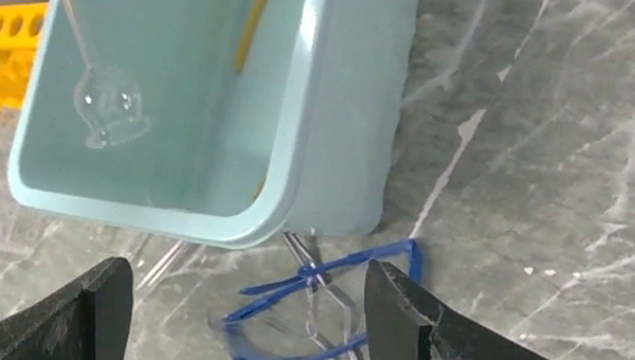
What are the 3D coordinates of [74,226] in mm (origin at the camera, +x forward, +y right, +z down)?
(554, -223, 43)

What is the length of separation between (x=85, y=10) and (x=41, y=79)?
5.7 cm

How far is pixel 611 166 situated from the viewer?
33.8cm

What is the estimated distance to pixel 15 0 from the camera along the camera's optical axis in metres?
0.662

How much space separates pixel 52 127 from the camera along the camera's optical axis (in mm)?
386

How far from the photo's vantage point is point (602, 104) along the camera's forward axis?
34.8 centimetres

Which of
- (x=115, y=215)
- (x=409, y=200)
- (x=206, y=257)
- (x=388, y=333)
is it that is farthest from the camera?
(x=206, y=257)

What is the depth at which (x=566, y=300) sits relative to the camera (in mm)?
333

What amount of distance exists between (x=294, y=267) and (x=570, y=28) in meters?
0.223

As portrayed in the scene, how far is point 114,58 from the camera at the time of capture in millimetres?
423

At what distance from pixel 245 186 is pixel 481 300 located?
190 mm

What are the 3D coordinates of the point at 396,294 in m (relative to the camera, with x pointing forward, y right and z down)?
(0.114, 0.014, 0.021)

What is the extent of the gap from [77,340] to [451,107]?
1.060 feet

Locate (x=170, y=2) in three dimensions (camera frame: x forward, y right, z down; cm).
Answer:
(46.0, -11.0, -13.2)

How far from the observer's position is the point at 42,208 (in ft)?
1.134

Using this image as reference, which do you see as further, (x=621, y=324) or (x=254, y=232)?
(x=621, y=324)

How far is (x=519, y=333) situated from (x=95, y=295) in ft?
0.916

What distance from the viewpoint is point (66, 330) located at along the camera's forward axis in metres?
0.098

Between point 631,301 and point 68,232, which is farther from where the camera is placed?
point 68,232

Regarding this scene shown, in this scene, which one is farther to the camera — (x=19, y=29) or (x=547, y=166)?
(x=19, y=29)

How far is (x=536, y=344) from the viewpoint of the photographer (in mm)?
336

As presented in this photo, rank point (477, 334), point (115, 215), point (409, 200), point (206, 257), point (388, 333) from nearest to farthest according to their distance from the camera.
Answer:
point (477, 334) → point (388, 333) → point (115, 215) → point (409, 200) → point (206, 257)

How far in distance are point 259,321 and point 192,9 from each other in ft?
0.790
